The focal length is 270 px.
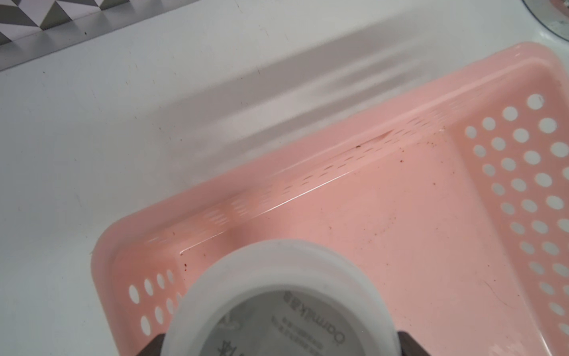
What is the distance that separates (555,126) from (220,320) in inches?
8.45

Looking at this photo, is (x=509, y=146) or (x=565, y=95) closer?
(x=565, y=95)

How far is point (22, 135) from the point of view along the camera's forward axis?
0.197 meters

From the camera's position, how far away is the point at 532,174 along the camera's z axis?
19.3cm

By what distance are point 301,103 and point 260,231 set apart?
0.106m

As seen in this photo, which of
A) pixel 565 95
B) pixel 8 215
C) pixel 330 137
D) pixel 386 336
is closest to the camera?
pixel 386 336

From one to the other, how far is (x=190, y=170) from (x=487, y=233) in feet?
0.795

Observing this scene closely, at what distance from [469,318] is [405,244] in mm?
70

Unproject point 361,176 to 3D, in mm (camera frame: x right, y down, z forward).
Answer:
(62, -1, 223)

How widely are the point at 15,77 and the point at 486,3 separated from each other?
1.393 ft

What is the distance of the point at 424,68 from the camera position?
0.823 feet

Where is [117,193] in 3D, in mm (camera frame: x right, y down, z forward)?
(-130, 12, 198)

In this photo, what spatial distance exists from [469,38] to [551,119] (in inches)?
5.05

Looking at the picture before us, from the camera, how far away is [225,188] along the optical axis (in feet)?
0.416

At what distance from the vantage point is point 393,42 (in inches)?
9.94

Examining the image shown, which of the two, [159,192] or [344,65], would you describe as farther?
[344,65]

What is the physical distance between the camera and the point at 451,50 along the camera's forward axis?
0.258 m

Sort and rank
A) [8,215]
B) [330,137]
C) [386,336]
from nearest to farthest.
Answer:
[386,336], [330,137], [8,215]

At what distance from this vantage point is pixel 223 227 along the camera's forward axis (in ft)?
0.638

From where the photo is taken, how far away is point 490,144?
0.211 metres

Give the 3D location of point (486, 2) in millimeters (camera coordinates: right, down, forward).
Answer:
(189, -156, 273)

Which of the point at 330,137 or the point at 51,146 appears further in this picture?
the point at 51,146

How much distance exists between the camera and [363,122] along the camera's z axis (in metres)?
0.139
